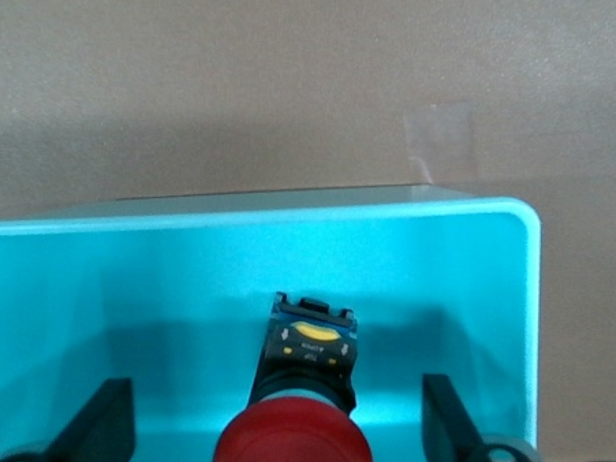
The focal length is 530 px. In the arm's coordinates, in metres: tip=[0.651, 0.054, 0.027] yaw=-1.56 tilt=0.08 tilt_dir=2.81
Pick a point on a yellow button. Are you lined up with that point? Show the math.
Yellow button: at (310, 330)
Spot straight below the gripper: (279, 392)
Gap right in the image ~ 0.010 m
Gap up in the image ~ 0.021 m
Image right, in the arm's axes = (cos(yaw), sin(yaw)) = (cos(-1.56), sin(-1.56)) = (0.011, -1.000)
Image up, in the arm's axes = (-sin(yaw), cos(yaw)) = (1.000, 0.011)
Move = gap right * image right + gap up * image up = 0.010 * (0.011, -1.000) + 0.021 * (1.000, 0.011) = (0.021, -0.010) m
Goal = tip + move = (0.651, 0.054) + (0.021, -0.010) = (0.672, 0.044) m
Distance to move = sqrt(0.021**2 + (-0.010)**2) = 0.023 m
Lined up (within 0.02 m)? 0.023 >= 0.02, so no
